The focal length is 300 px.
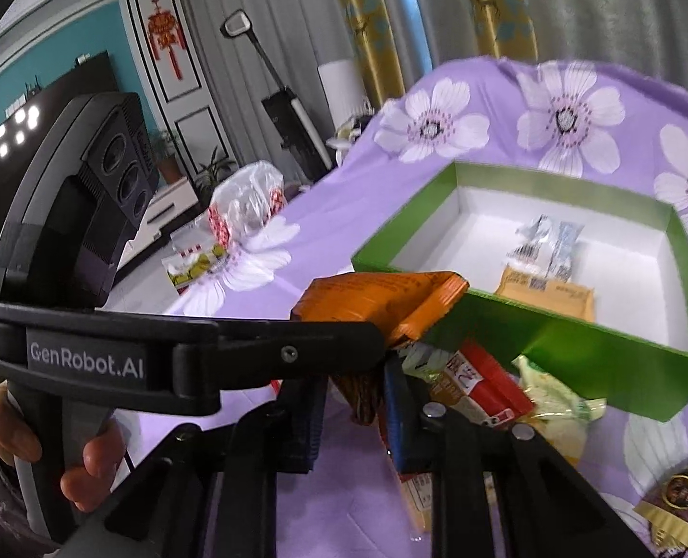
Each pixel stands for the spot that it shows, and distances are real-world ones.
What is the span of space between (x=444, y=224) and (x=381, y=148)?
28.8cm

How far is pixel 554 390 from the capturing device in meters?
0.125

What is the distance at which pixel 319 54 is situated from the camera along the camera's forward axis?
1078 millimetres

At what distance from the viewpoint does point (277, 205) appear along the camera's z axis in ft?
2.549

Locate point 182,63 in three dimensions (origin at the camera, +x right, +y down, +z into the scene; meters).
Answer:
(-1.273, -1.655, 1.560)

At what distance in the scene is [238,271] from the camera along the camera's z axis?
37.1cm

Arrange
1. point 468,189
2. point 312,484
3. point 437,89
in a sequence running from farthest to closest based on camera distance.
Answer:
point 437,89, point 468,189, point 312,484

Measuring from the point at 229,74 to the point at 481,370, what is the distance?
87.14 inches

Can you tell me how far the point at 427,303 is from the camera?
0.382 feet

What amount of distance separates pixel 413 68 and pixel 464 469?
3.764 ft

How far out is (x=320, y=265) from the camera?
334 millimetres

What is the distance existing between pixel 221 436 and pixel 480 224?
1.093 feet

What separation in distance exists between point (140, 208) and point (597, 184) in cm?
37.3

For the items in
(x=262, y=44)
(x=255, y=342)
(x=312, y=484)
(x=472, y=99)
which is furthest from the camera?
(x=262, y=44)

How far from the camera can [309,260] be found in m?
0.347

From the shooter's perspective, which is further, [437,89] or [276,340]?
[437,89]

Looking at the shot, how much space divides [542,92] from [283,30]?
1373mm

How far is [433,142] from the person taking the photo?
539 mm

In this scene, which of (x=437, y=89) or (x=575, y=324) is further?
(x=437, y=89)

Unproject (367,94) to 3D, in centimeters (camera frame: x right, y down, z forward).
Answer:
(9.3, -78.6, 107.3)

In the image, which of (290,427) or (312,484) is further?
(312,484)

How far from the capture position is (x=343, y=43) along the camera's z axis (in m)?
0.991

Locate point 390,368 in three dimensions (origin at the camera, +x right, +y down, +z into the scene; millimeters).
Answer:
(16, 31, 97)
